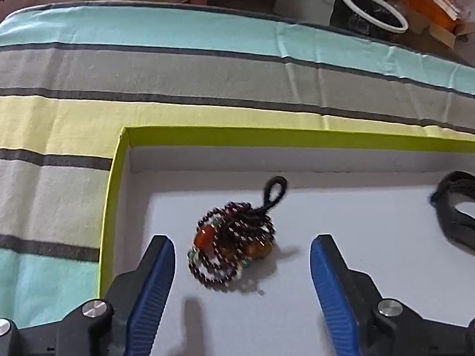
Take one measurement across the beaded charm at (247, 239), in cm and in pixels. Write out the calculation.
Actual span ≈ 2.9 cm
Endpoints: (224, 205), (261, 258)
Span in the image = sqrt((261 - 224)^2 + (258 - 205)^2) = 65 px
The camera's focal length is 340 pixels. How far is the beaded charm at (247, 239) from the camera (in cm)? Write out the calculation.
Distance from the camera = focal length * actual span / span in the image = 340 * 2.9 / 65 = 15.2 cm
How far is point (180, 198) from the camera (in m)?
0.167
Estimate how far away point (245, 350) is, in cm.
12.8
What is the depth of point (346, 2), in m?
0.929
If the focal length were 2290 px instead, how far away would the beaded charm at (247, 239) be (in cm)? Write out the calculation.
Distance from the camera = focal length * actual span / span in the image = 2290 * 2.9 / 65 = 102.2 cm
